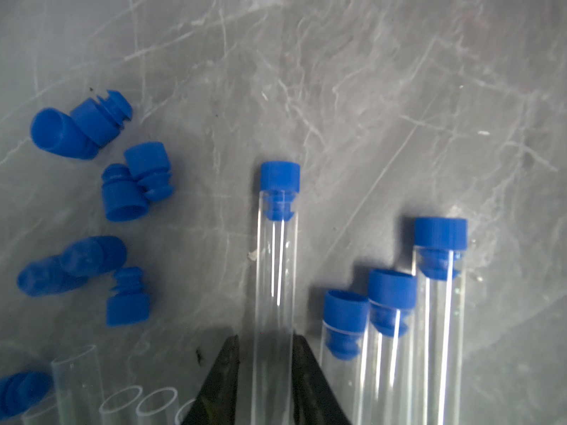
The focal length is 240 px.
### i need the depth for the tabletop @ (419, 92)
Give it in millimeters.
Around 98 mm.

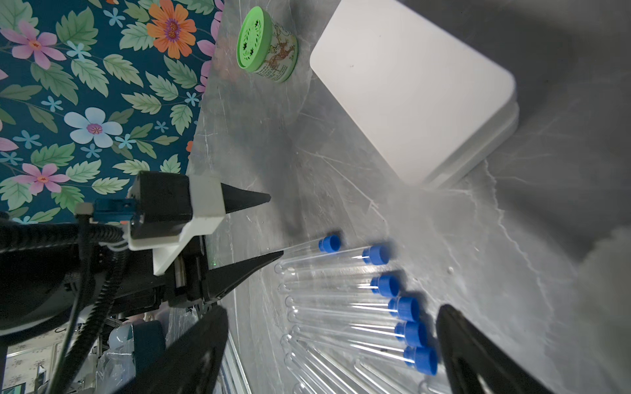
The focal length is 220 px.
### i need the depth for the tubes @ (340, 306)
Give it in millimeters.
Around 216 mm.

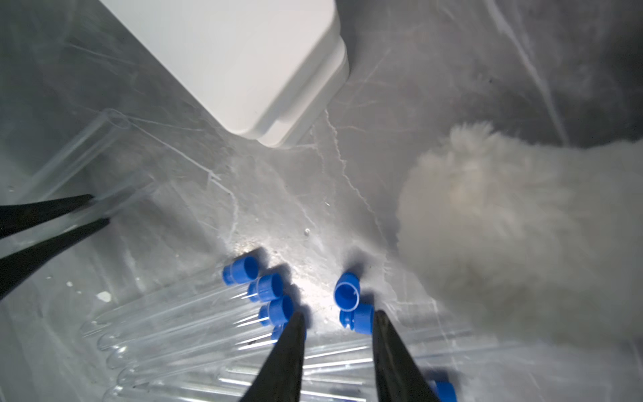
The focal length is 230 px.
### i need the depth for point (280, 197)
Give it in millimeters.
Around 150 mm.

